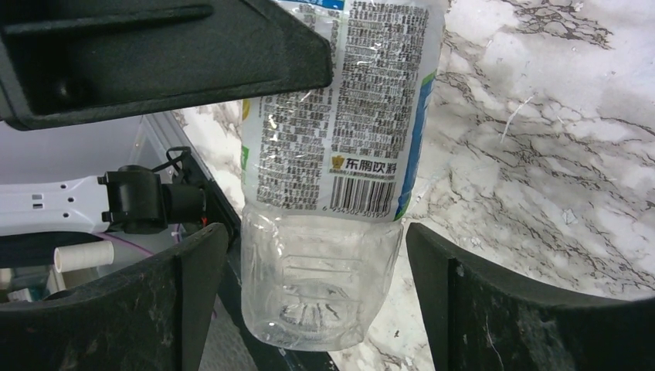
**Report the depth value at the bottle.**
Around 10 cm

